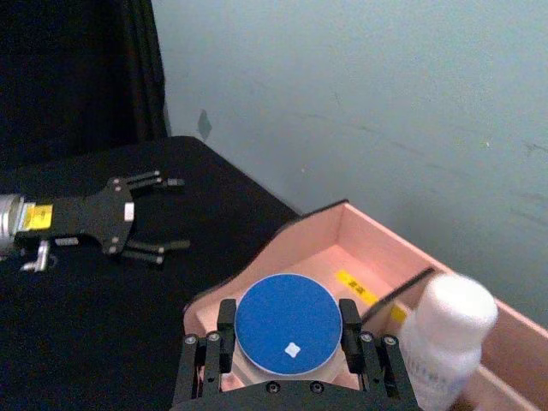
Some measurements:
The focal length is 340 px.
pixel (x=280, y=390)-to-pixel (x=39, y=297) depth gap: 300 mm
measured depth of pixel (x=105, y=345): 353 mm
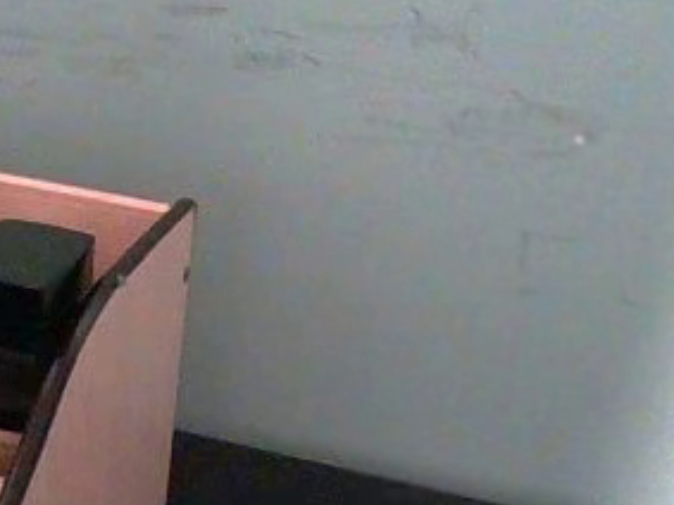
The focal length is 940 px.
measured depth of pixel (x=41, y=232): 230 mm
